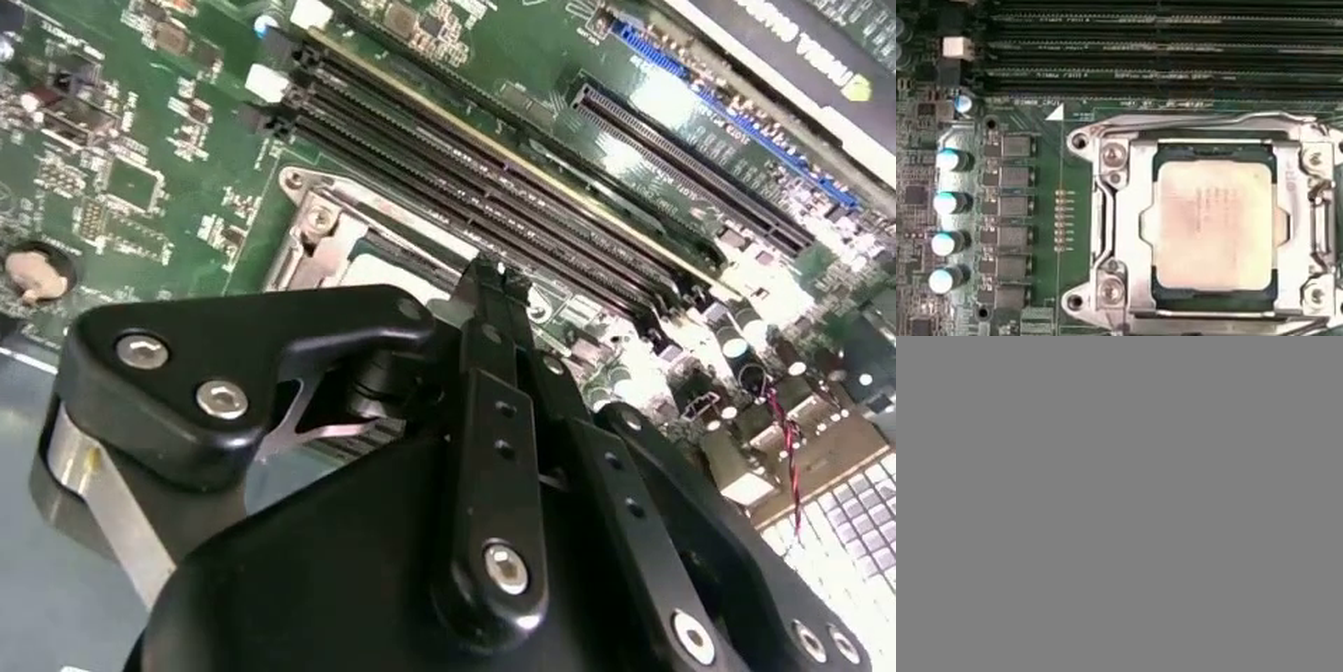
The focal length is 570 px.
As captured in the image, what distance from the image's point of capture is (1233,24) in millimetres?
200

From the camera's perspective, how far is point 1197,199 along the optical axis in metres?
0.191

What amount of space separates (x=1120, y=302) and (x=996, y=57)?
3.75 inches

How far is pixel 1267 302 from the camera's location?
0.191 m

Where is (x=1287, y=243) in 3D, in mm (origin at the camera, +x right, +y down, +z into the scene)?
(57, 25, 189)

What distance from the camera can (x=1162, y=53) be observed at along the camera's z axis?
19.9 cm

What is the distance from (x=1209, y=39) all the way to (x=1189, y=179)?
0.051 metres

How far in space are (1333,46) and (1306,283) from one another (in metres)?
0.084

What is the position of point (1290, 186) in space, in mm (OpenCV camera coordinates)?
(58, 6, 191)

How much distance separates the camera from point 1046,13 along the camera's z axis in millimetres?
203

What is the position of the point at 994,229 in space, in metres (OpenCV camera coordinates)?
(-0.044, 0.021, 0.201)

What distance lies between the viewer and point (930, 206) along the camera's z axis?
0.204 m

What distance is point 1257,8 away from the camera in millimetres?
198

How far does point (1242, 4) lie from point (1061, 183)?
9.1 cm

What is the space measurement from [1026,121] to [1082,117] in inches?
0.78

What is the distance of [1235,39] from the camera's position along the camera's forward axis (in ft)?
0.654

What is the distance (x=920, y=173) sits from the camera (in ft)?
0.671
